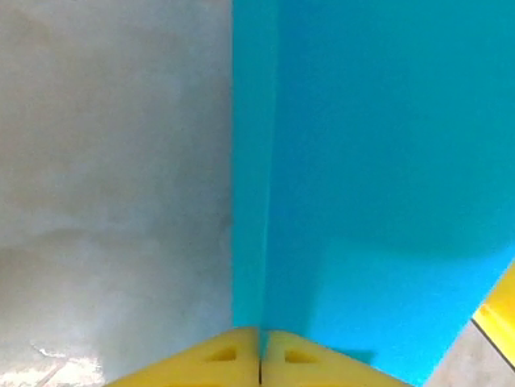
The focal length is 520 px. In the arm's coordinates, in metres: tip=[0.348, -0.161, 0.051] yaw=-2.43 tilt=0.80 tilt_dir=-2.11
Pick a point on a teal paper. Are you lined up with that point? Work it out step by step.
Teal paper: pixel (392, 157)
Spot straight below the gripper: (151, 290)
Offset right in the image ≈ 0.044 m
Offset up in the image ≈ 0.029 m
Image right, in the arm's axes = (cos(yaw), sin(yaw)) = (cos(-2.43), sin(-2.43)) = (-0.757, -0.653)
Image up, in the arm's axes = (-sin(yaw), cos(yaw)) = (0.653, -0.757)
Move = offset right × image right + offset up × image up = 0.044 × (-0.757, -0.653) + 0.029 × (0.653, -0.757) = (-0.014, -0.051) m
New position = tip + move = (0.348, -0.161) + (-0.014, -0.051) = (0.334, -0.212) m
Length of the move = √((-0.014)² + (-0.051)²) = 0.053 m
Lined up (within 0.02 m)? 0.053 ≥ 0.02, so no
